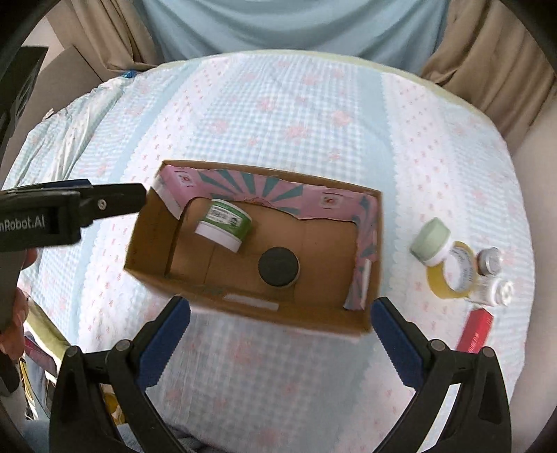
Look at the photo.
**Question:** How far from the camera would you say the spot at pixel (195,334) is? Use m.
**Answer:** 0.280

**Question:** From the camera's viewpoint, is the spot at pixel (378,226) closer in than the spot at pixel (333,164)? Answer yes or no.
**Answer:** Yes.

**Question:** Of the spot at pixel (200,165) and the spot at pixel (417,131), which is a longer way from the camera?
**Answer:** spot at pixel (417,131)

**Question:** Say the depth of the spot at pixel (417,87). Use m.
**Answer:** 0.387

**Question:** the depth at the spot at pixel (393,295)? Use m.
**Answer:** 0.275

